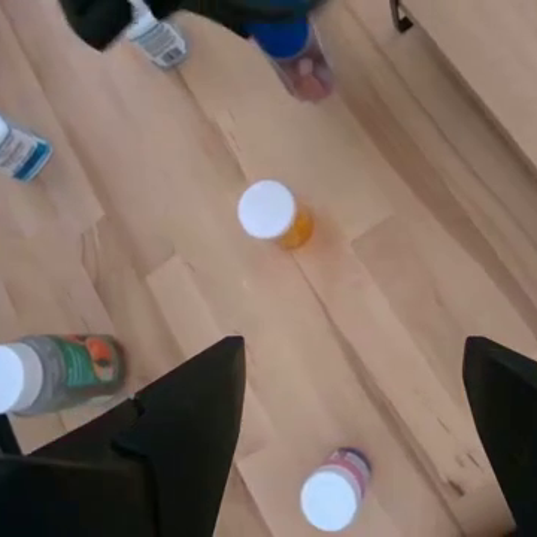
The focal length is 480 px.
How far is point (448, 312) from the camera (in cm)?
38.4
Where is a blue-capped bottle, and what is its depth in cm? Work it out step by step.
Pixel: (290, 42)
Endpoints: (274, 69), (318, 39)
Apparent span = √((318 − 274)² + (69 − 39)²) = 53 px
Physical span ≈ 3.5 cm
Depth = focal length × physical span ÷ apparent span = 480 × 3.5 ÷ 53 = 31.7 cm
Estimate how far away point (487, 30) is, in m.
0.357
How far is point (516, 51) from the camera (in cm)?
35.0
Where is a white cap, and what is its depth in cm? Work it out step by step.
Pixel: (8, 367)
Endpoints: (3, 344), (10, 411)
Apparent span = √((10 − 3)² + (411 − 344)²) = 67 px
Physical span ≈ 4.8 cm
Depth = focal length × physical span ÷ apparent span = 480 × 4.8 ÷ 67 = 34.4 cm
